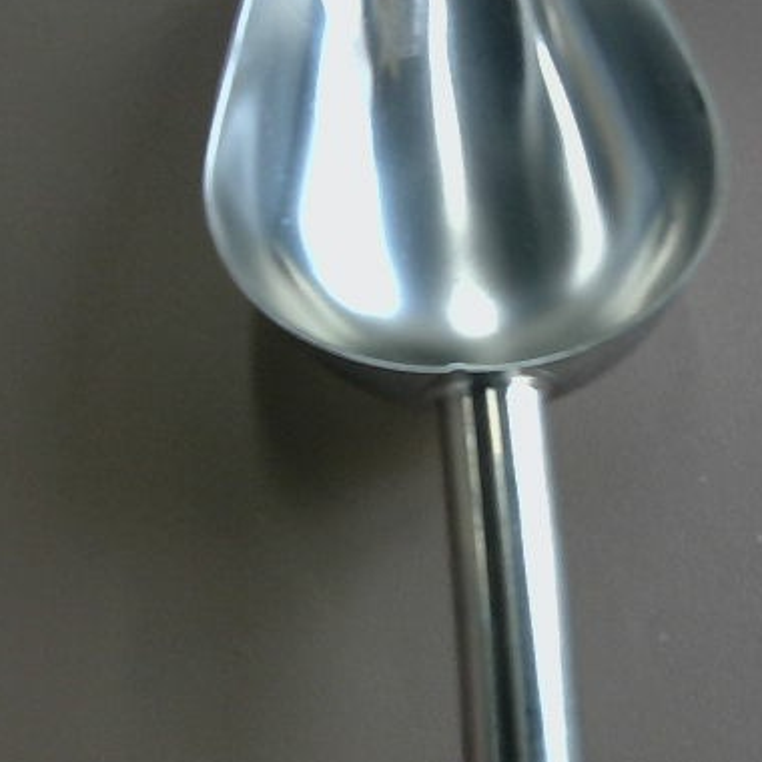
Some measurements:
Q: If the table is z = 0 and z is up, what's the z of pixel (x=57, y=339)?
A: 0.0 inches
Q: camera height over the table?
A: 7.7 inches
